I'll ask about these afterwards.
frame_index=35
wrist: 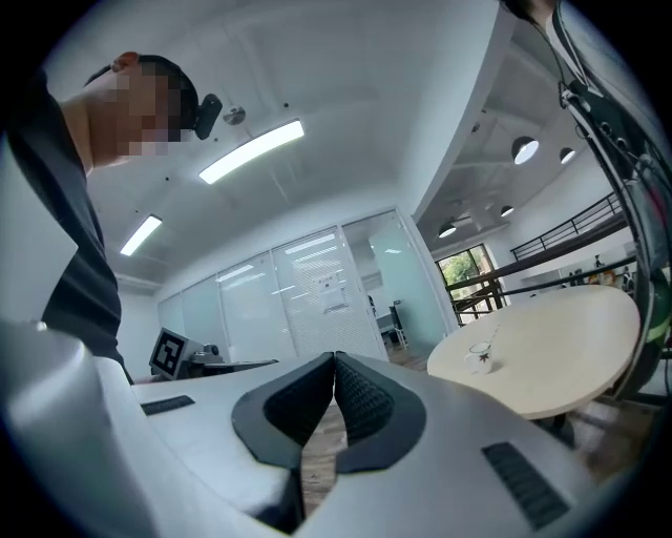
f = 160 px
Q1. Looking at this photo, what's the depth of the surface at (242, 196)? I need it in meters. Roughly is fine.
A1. 2.5 metres

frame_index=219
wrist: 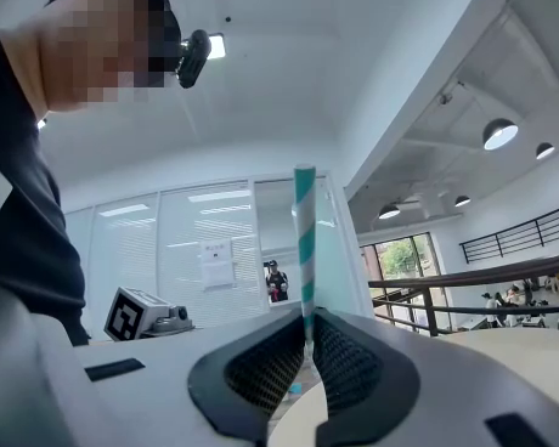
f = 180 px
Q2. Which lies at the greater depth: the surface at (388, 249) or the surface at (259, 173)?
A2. the surface at (388, 249)

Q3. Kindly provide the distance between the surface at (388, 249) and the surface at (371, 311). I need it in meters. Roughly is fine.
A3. 4.9 metres

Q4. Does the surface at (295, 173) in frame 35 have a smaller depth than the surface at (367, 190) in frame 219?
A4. yes

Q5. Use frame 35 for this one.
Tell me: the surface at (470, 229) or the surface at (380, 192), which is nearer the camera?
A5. the surface at (380, 192)

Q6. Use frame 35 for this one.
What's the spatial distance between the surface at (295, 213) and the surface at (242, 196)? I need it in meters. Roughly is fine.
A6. 1.2 metres

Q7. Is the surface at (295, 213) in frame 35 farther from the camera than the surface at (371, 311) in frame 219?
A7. yes

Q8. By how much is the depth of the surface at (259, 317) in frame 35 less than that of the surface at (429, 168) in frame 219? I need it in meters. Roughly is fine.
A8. 1.9 metres

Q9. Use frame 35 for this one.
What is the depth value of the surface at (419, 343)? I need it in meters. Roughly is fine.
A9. 2.4 metres

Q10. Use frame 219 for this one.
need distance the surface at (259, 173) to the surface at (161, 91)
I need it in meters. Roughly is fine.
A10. 1.8 metres

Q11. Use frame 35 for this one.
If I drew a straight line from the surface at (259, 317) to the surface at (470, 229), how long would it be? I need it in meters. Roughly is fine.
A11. 6.5 metres

